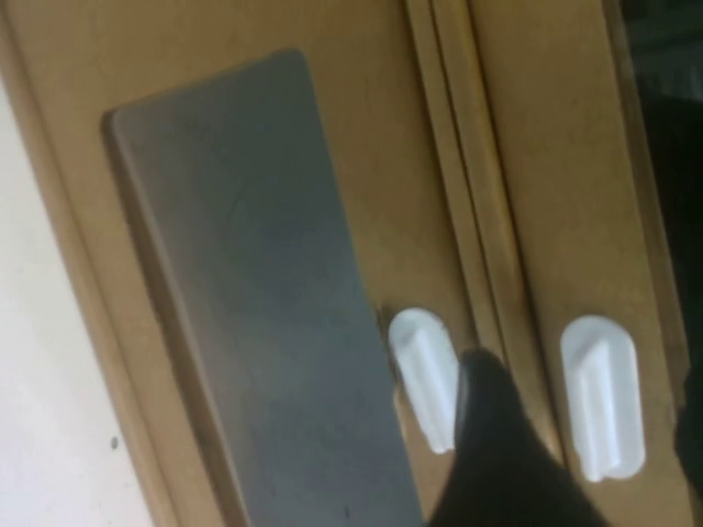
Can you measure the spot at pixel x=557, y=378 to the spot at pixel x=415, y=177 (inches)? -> Estimated: 2.3 inches.
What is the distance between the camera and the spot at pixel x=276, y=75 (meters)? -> About 0.170 meters from the camera.
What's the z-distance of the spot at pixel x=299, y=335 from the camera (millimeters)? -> It's roughly 192 millimeters from the lens.
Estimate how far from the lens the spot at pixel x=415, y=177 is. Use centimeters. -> Around 15.8 centimeters.
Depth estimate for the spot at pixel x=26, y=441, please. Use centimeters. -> About 21.0 centimeters from the camera.
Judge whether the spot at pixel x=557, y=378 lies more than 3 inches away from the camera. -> yes
